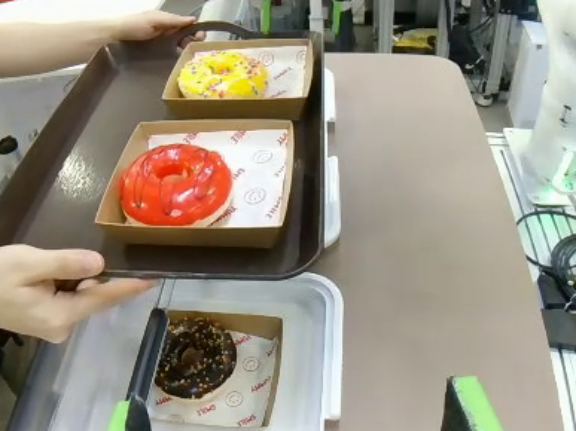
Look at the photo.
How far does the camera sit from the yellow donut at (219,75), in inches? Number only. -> 20.6
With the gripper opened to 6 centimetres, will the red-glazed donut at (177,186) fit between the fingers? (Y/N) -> N
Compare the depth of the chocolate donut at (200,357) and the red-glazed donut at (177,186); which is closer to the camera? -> red-glazed donut
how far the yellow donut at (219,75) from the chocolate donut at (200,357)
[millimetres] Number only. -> 289
